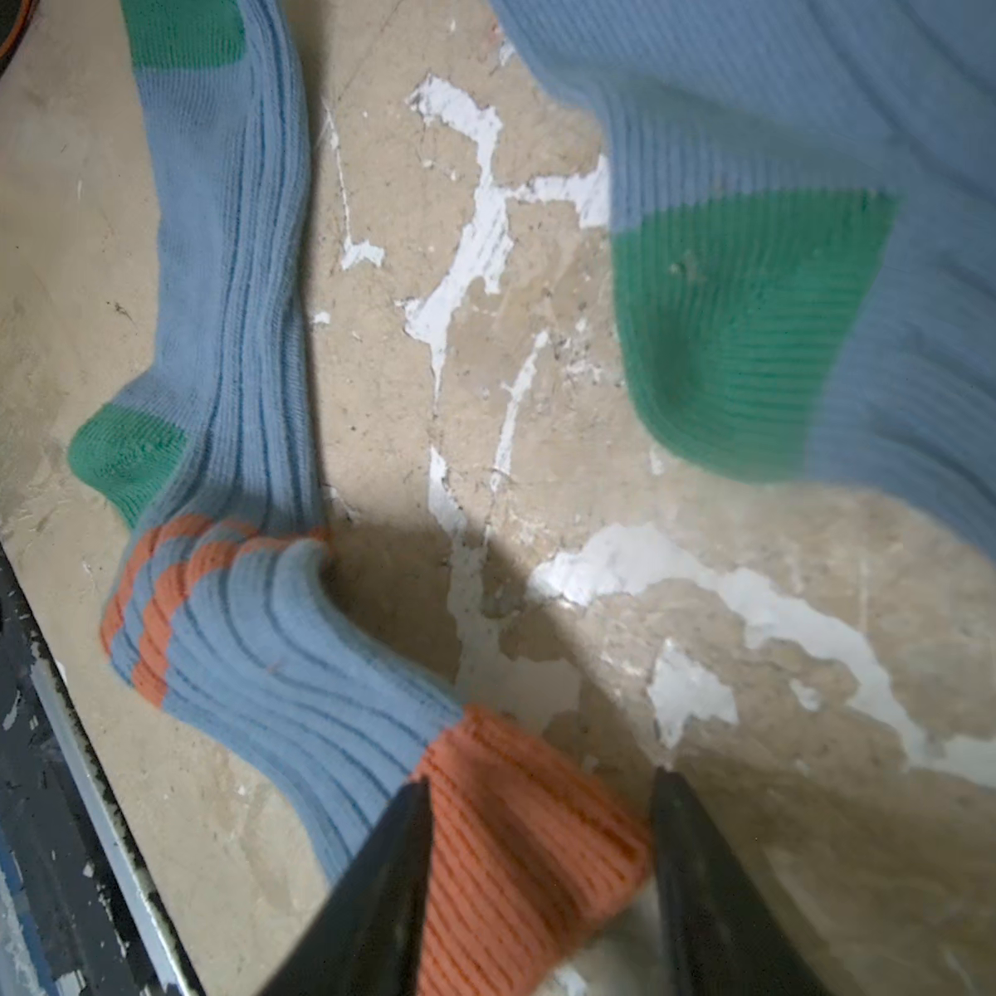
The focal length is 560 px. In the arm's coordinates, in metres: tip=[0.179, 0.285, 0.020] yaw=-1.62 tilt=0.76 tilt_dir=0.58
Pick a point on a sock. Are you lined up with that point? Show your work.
Sock: pixel (972, 226)
Going straight down, the gripper lands at: (537, 815)
Offset right in the picture ~ 0.066 m
Offset up in the picture ~ 0.082 m
Picture right, in the arm's axes = (cos(yaw), sin(yaw)) = (cos(-1.62), sin(-1.62)) = (-0.049, -0.999)
Picture up, in the arm's axes = (-sin(yaw), cos(yaw)) = (0.999, -0.049)
Move = offset right * picture right + offset up * picture up = 0.066 * (-0.049, -0.999) + 0.082 * (0.999, -0.049) = (0.079, -0.070) m
Goal = tip + move = (0.179, 0.285) + (0.079, -0.070) = (0.258, 0.215) m
Length of the move = sqrt(0.079**2 + (-0.070)**2) = 0.106 m
Lined up (within 0.02 m)? 0.106 >= 0.02, so no
